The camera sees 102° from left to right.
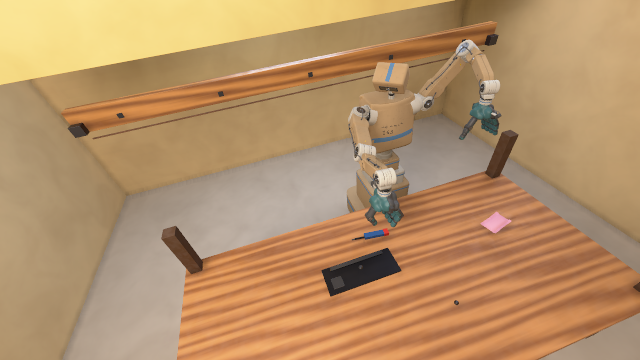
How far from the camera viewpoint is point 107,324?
1916 mm

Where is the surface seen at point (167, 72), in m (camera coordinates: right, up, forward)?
(-1.412, 0.995, 2.394)

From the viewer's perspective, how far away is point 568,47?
80.56 inches

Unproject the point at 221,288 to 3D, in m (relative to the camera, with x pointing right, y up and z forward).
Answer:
(-0.455, -0.501, 1.194)

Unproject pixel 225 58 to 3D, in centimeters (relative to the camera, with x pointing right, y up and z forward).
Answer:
(-90.0, 115.8, 246.4)

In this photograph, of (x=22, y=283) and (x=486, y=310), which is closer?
(x=486, y=310)

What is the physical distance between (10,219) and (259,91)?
1.842 metres

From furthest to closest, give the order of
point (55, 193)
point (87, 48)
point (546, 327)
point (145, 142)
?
point (145, 142) → point (55, 193) → point (87, 48) → point (546, 327)

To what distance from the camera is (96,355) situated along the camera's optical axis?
69.44 inches

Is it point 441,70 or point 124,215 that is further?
point 124,215

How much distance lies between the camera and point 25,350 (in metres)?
1.567

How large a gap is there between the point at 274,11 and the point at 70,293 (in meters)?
2.491

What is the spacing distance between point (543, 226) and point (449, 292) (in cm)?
63.0

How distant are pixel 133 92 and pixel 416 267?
9.129 ft

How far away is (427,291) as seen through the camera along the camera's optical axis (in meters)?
1.087

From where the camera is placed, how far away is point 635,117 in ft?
5.872

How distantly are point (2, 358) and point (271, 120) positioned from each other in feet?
8.486

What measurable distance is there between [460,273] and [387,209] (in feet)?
1.413

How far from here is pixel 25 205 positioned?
181.6 cm

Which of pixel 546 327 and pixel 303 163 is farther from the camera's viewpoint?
pixel 303 163

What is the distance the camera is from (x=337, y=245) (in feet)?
4.273

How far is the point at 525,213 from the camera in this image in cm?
132.8

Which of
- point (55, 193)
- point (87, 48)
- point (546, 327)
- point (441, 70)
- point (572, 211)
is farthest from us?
point (572, 211)
